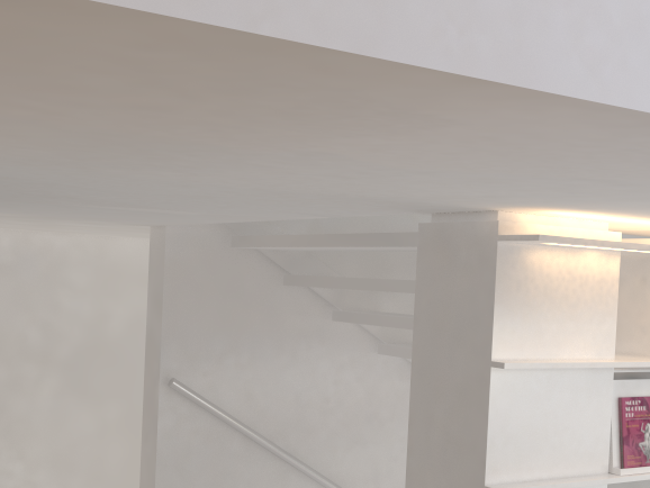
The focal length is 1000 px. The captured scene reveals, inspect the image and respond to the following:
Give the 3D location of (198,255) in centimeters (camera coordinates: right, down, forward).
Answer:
(-57, 6, 455)

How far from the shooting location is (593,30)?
1067 millimetres

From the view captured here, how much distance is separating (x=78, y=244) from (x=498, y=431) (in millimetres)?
4185

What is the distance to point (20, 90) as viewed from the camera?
1194 millimetres

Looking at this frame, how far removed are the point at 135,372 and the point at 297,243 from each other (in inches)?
107

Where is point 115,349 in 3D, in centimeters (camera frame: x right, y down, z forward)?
(-133, 67, 636)

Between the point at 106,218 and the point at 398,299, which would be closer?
the point at 106,218

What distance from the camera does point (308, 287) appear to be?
15.9 feet

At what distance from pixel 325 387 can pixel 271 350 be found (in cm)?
36

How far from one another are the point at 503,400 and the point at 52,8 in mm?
2009

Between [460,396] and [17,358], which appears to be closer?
[460,396]

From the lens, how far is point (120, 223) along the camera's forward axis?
445 cm

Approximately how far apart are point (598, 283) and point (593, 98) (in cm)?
181

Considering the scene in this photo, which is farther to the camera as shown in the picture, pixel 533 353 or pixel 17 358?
pixel 17 358

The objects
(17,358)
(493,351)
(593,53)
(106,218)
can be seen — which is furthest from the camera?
(17,358)

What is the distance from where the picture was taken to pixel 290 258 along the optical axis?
15.6 feet

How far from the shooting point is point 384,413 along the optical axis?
5.08m

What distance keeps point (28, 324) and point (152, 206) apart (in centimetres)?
321

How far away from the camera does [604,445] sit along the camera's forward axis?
2.80 metres

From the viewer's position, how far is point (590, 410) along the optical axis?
9.10 ft

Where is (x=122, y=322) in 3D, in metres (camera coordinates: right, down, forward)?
(-1.29, 0.50, 6.38)

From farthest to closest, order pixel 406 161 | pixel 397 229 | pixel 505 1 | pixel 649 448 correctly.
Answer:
1. pixel 397 229
2. pixel 649 448
3. pixel 406 161
4. pixel 505 1

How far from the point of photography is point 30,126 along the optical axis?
1.49 metres
